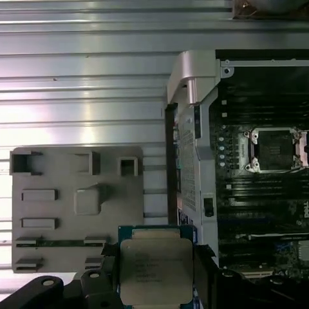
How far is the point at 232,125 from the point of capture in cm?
43.0

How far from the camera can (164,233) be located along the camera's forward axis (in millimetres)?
149

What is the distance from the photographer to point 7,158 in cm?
41.8

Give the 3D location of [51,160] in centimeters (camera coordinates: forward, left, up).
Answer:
(41.7, 17.3, -1.0)

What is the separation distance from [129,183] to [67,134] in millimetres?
135

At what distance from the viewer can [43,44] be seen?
432 mm

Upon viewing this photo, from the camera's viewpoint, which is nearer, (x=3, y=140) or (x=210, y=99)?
(x=210, y=99)

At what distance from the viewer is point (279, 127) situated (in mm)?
435

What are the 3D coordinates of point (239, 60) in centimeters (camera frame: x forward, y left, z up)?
(28.0, -9.1, 10.2)

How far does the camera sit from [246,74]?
31.5 cm

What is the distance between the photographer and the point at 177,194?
16.15 inches

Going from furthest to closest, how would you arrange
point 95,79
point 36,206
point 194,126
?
point 95,79 → point 36,206 → point 194,126

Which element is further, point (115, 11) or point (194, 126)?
point (115, 11)

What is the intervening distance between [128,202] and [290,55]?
0.995 feet

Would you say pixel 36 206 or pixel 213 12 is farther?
pixel 213 12

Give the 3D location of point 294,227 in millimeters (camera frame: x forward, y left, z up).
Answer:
(426, -230, -119)

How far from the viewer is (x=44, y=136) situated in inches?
16.69

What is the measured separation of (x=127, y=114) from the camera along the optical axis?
43.6cm

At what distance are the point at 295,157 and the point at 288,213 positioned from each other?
9.4 centimetres

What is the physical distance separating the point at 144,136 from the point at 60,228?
20.8 centimetres

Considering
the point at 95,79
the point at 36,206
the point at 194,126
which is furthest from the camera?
the point at 95,79

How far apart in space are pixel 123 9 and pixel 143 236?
0.428 metres

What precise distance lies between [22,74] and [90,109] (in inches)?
5.18
